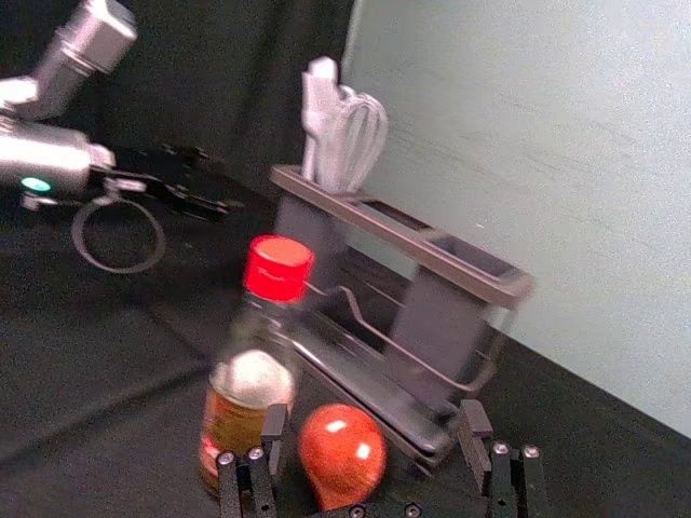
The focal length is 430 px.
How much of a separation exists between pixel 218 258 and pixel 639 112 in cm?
67.3

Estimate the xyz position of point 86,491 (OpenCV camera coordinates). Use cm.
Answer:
(-16.1, 14.5, 26.3)

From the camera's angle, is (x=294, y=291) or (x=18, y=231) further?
(x=18, y=231)

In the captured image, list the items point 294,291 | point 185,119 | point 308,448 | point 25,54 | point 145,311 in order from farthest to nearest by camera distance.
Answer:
point 185,119 > point 25,54 > point 145,311 > point 308,448 > point 294,291

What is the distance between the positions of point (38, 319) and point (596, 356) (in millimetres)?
837

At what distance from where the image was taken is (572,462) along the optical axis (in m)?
0.384

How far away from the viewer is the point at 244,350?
0.727ft

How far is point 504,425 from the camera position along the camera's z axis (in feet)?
1.326

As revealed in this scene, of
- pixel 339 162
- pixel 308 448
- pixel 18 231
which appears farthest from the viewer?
pixel 18 231

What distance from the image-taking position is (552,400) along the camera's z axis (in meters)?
0.460

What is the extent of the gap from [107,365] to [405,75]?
776 millimetres

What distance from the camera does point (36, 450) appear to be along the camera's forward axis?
0.909 ft

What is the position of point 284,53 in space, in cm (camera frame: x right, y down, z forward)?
(-12.5, -42.7, 87.4)

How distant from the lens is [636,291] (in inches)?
27.91

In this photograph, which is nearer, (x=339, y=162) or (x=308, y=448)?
(x=308, y=448)

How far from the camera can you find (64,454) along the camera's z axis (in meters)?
0.278

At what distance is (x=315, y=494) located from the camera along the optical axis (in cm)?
29.6

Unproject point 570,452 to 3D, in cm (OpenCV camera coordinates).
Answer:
(21.2, 18.1, 39.5)

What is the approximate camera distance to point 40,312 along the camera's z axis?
37.5 cm

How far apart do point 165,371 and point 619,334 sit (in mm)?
737

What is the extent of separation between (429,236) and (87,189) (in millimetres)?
313

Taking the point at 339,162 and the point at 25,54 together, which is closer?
the point at 339,162

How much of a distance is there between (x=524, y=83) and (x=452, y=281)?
614mm
